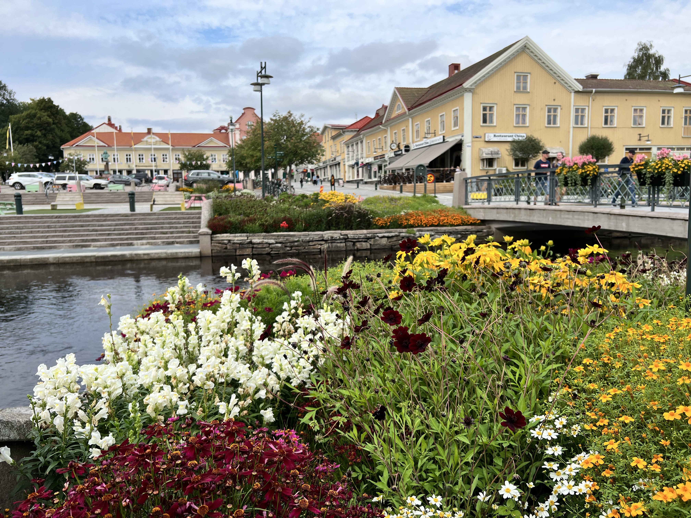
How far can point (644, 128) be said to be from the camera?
38719 millimetres

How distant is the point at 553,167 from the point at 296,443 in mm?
18620

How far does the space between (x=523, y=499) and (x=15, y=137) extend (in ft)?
310

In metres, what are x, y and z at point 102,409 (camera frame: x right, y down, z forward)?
(-1.34, 0.83, 2.82)

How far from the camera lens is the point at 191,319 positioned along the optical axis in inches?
222

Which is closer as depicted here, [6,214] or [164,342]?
[164,342]

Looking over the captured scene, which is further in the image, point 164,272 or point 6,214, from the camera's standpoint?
point 6,214

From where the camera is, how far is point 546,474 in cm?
268

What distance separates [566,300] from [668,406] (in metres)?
1.72

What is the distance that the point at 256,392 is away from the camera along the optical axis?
3.24m

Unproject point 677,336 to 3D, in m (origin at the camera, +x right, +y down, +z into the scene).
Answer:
(1.87, 0.44, 2.87)

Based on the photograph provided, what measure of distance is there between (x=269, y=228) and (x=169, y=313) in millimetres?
13077

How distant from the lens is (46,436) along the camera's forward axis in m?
2.91

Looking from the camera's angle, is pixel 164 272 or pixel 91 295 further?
pixel 164 272

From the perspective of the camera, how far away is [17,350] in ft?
23.3

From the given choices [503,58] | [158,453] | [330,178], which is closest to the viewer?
[158,453]

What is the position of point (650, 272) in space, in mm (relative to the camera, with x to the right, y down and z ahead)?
(2954, 132, 4938)

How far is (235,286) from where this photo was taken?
812 cm

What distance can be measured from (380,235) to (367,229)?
0.69 m

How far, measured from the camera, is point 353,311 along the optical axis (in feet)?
12.0

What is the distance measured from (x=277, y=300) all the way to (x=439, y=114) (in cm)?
3544

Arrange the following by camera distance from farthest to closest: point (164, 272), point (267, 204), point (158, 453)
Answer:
point (267, 204), point (164, 272), point (158, 453)

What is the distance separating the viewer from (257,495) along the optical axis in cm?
218
